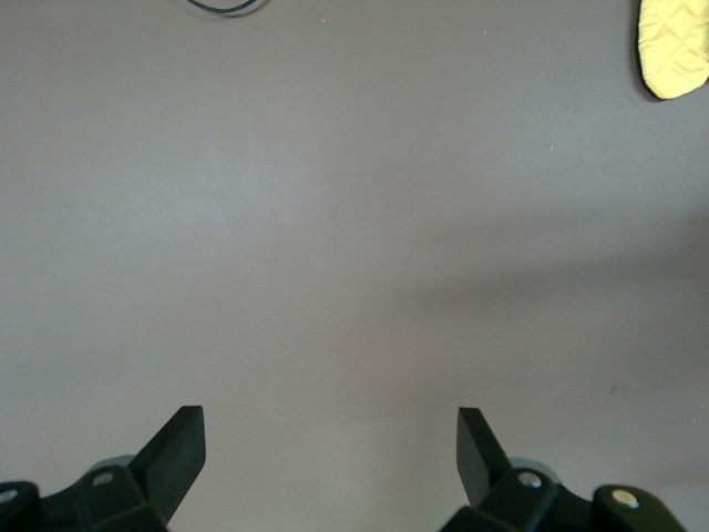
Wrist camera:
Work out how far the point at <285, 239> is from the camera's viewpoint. 0.61 m
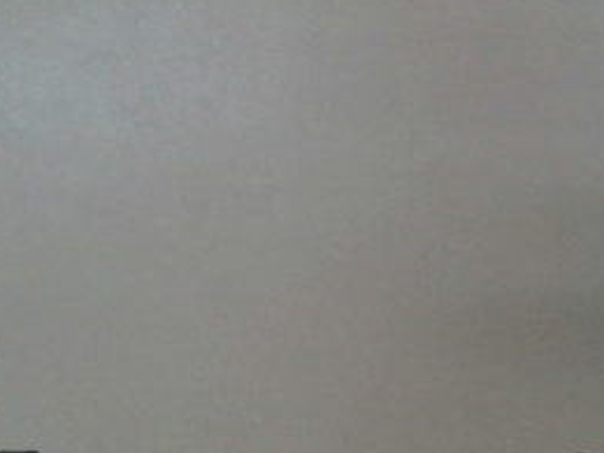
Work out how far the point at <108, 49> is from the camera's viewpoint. 0.63 m
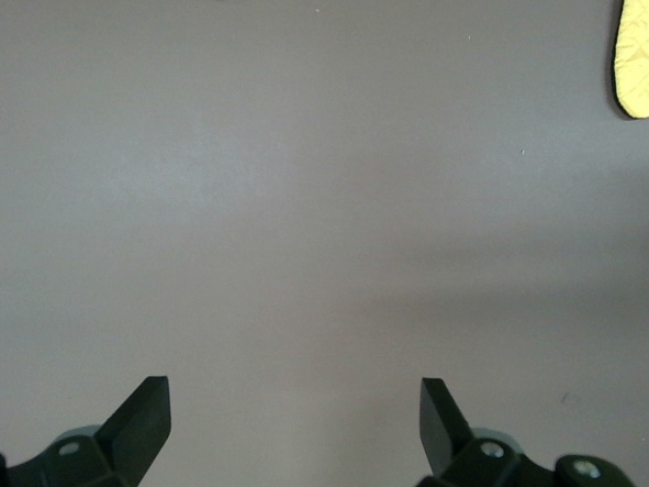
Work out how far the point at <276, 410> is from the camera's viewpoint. 0.65 m
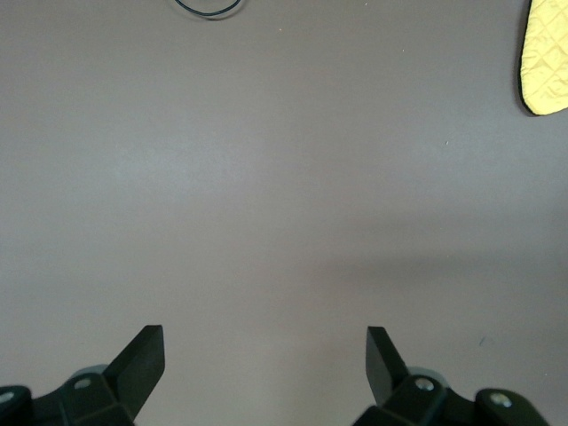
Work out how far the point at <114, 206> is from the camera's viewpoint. 0.63 m
